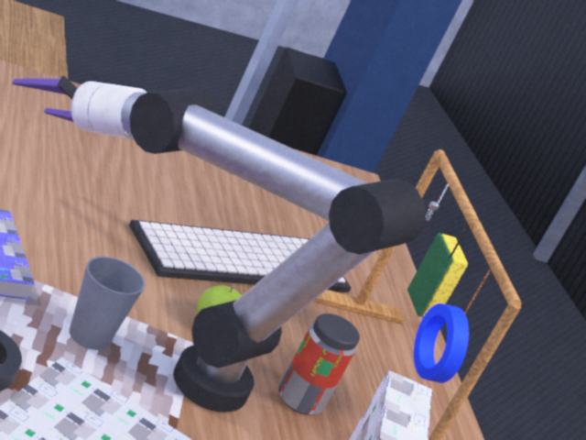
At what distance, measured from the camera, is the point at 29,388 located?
1.87 m

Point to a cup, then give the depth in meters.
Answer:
(104, 301), 1.944 meters

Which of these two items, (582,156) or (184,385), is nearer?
(184,385)

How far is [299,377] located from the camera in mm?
2046

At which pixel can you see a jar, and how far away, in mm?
[319,364], 2027 mm

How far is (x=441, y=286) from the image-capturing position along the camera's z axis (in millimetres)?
2156

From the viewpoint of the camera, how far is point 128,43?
5159 millimetres

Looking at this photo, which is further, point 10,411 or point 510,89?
point 510,89

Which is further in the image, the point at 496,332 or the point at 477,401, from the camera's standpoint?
the point at 477,401

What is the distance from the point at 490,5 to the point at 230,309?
3.99 meters

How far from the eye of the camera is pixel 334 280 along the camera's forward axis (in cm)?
186.9

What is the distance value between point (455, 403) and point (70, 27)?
3.34m

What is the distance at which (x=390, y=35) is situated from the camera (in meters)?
3.59

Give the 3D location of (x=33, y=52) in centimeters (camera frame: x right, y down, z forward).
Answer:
(-73.0, -47.0, 416.0)

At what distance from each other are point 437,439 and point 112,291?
491 mm

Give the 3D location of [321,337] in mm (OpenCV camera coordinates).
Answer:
(39, 161, 2017)

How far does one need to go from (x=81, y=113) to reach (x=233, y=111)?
2.09 meters

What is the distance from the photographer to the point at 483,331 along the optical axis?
4474mm

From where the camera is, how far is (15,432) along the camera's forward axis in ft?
5.87
